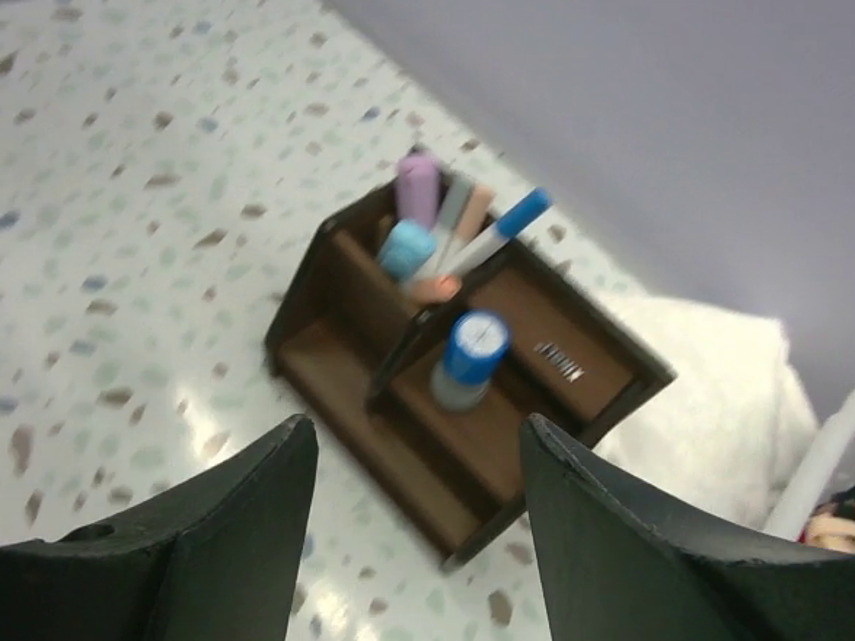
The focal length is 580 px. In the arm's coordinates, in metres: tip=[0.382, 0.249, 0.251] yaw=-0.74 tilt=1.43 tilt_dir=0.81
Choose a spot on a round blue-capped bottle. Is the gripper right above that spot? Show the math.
Round blue-capped bottle: pixel (469, 357)
Where the gripper would land: (347, 587)
Gap right in the picture ≈ 0.042 m
Gap up in the picture ≈ 0.082 m
Picture right, in the arm's axes = (cos(yaw), sin(yaw)) = (cos(-0.74), sin(-0.74)) = (0.738, -0.674)
Picture up, in the arm's axes = (-sin(yaw), cos(yaw)) = (0.674, 0.738)
Move = gap right × picture right + gap up × picture up = 0.042 × (0.738, -0.674) + 0.082 × (0.674, 0.738) = (0.086, 0.032) m
New position = tip + move = (0.382, 0.249) + (0.086, 0.032) = (0.468, 0.281) m
Length of the move = √(0.086² + 0.032²) = 0.092 m
Lined up (within 0.02 m)? 0.092 ≥ 0.02, so no
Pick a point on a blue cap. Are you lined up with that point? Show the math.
Blue cap: pixel (504, 230)
Where the gripper would land: (347, 587)
Gap right in the picture ≈ 0.059 m
Gap up in the picture ≈ 0.151 m
Picture right, in the arm's axes = (cos(yaw), sin(yaw)) = (cos(-0.74), sin(-0.74)) = (0.738, -0.674)
Picture up, in the arm's axes = (-sin(yaw), cos(yaw)) = (0.674, 0.738)
Move = gap right × picture right + gap up × picture up = 0.059 × (0.738, -0.674) + 0.151 × (0.674, 0.738) = (0.145, 0.072) m
New position = tip + move = (0.382, 0.249) + (0.145, 0.072) = (0.527, 0.321) m
Length of the move = √(0.145² + 0.072²) = 0.162 m
Lined up (within 0.02 m)? 0.162 ≥ 0.02, so no
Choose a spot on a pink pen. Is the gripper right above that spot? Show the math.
Pink pen: pixel (417, 185)
Where the gripper would land: (347, 587)
Gap right in the picture ≈ 0.013 m
Gap up in the picture ≈ 0.186 m
Picture right, in the arm's axes = (cos(yaw), sin(yaw)) = (cos(-0.74), sin(-0.74)) = (0.738, -0.674)
Picture up, in the arm's axes = (-sin(yaw), cos(yaw)) = (0.674, 0.738)
Move = gap right × picture right + gap up × picture up = 0.013 × (0.738, -0.674) + 0.186 × (0.674, 0.738) = (0.135, 0.129) m
New position = tip + move = (0.382, 0.249) + (0.135, 0.129) = (0.517, 0.378) m
Length of the move = √(0.135² + 0.129²) = 0.187 m
Lined up (within 0.02 m)? 0.187 ≥ 0.02, so no
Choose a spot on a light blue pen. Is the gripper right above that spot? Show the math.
Light blue pen: pixel (407, 251)
Where the gripper would land: (347, 587)
Gap right in the picture ≈ 0.008 m
Gap up in the picture ≈ 0.132 m
Picture right, in the arm's axes = (cos(yaw), sin(yaw)) = (cos(-0.74), sin(-0.74)) = (0.738, -0.674)
Picture up, in the arm's axes = (-sin(yaw), cos(yaw)) = (0.674, 0.738)
Move = gap right × picture right + gap up × picture up = 0.008 × (0.738, -0.674) + 0.132 × (0.674, 0.738) = (0.095, 0.092) m
New position = tip + move = (0.382, 0.249) + (0.095, 0.092) = (0.477, 0.341) m
Length of the move = √(0.095² + 0.092²) = 0.132 m
Lined up (within 0.02 m)? 0.132 ≥ 0.02, so no
